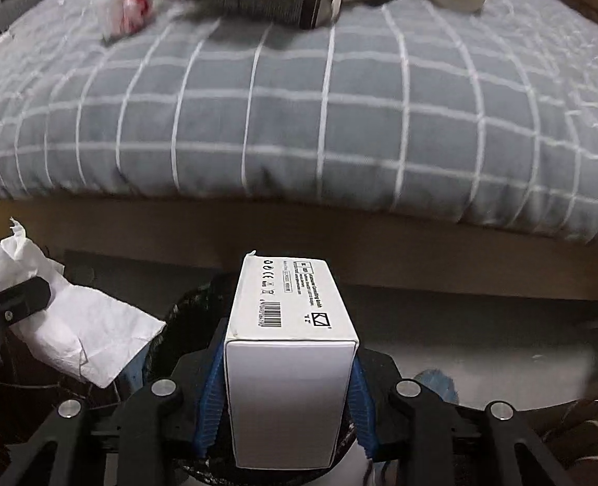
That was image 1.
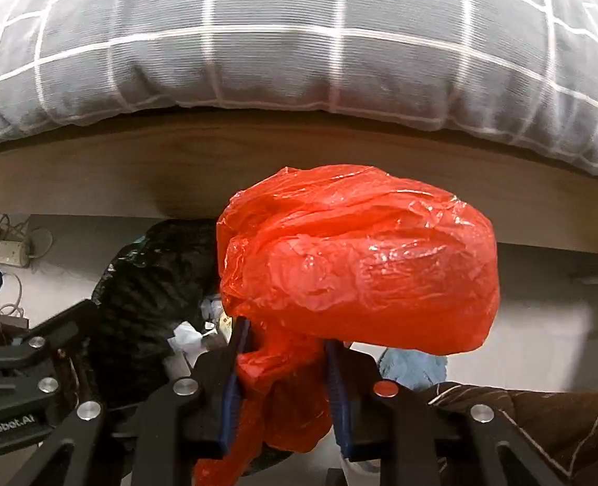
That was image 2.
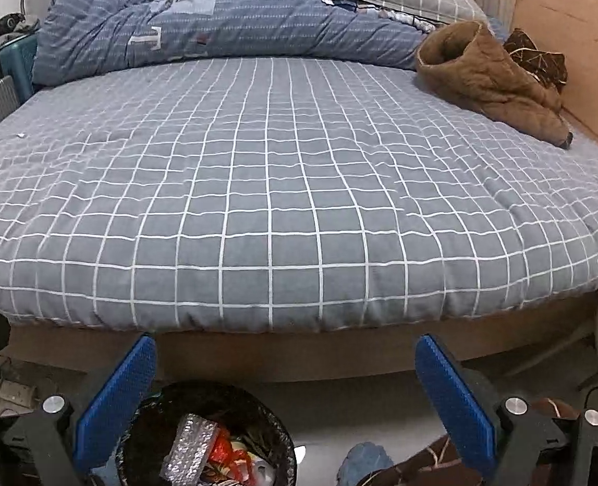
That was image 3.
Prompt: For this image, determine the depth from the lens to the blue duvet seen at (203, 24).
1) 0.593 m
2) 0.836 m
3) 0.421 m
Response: 2) 0.836 m

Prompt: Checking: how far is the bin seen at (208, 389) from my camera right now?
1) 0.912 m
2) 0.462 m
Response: 2) 0.462 m

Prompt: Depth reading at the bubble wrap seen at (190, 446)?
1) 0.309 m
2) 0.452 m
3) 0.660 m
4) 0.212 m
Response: 2) 0.452 m

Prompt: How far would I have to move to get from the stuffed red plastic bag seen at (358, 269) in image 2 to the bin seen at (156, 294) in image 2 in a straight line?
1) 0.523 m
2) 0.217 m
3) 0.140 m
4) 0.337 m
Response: 4) 0.337 m

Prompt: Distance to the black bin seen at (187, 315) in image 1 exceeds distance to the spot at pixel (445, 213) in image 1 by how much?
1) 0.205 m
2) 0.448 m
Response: 1) 0.205 m

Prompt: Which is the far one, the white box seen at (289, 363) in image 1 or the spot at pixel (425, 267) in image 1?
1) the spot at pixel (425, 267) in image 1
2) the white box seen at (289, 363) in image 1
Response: 1) the spot at pixel (425, 267) in image 1

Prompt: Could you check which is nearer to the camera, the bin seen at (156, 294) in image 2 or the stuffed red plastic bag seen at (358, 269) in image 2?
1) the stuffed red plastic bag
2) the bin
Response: 1) the stuffed red plastic bag

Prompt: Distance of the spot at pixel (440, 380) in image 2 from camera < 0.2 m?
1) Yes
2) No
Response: 2) No

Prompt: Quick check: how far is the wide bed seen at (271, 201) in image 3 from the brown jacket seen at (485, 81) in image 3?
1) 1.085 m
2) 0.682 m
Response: 2) 0.682 m

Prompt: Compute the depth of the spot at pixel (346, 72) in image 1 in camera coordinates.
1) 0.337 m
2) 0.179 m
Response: 2) 0.179 m

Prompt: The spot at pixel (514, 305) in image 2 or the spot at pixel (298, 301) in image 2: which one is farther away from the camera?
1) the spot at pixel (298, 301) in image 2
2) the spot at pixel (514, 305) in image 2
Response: 2) the spot at pixel (514, 305) in image 2

